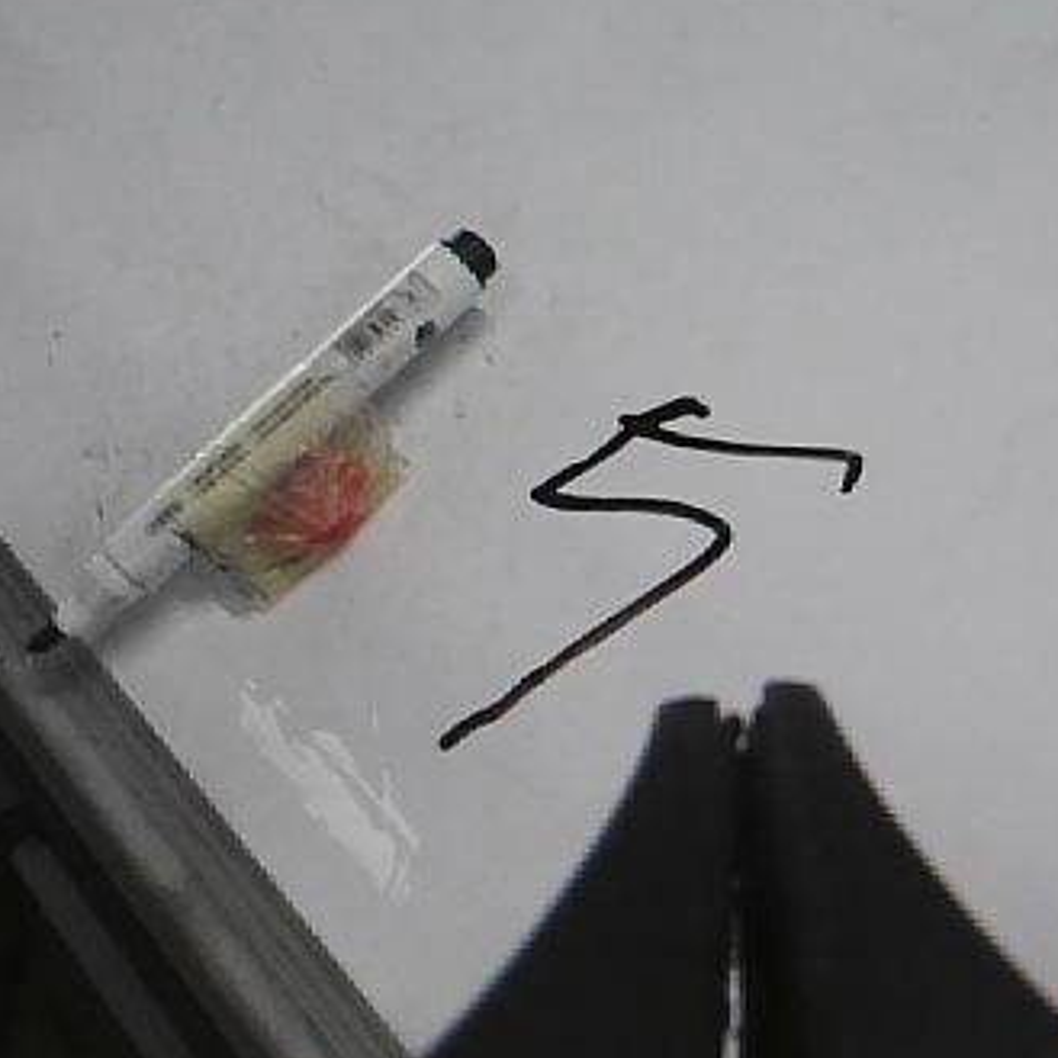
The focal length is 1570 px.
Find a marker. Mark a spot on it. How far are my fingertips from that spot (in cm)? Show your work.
Where the fingertips would meet: at (761, 812), depth ≈ 11.7 cm
Marker: at (429, 297), depth ≈ 36.1 cm
Forward = object depth − fingertip depth = 36.1 − 11.7 = 24.4 cm
Right of the fingertips ≈ -7.5 cm
Down from the fingertips ≈ -5.2 cm
Straight-line distance = √(forward² + right² + down²) = √(24.4² + (-7.5)² + (-5.2)²) = 26.1 cm
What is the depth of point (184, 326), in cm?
40.4
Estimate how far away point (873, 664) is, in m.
0.32
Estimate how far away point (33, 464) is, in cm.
39.2
